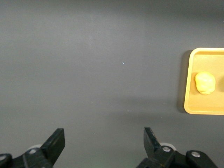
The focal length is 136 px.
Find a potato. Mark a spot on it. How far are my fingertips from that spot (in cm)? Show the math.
Where the fingertips would meet: pixel (104, 136), depth ≈ 16.4 cm
Potato: pixel (204, 82), depth ≈ 51.7 cm
Forward = object depth - fingertip depth = 51.7 - 16.4 = 35.3 cm
Right of the fingertips ≈ 36.3 cm
Down from the fingertips ≈ -7.4 cm
Straight-line distance = sqrt(forward^2 + right^2 + down^2) = sqrt(35.3^2 + 36.3^2 + (-7.4)^2) = 51.2 cm
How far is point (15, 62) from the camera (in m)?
0.574
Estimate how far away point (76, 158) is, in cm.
64.2
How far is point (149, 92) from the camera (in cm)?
57.2
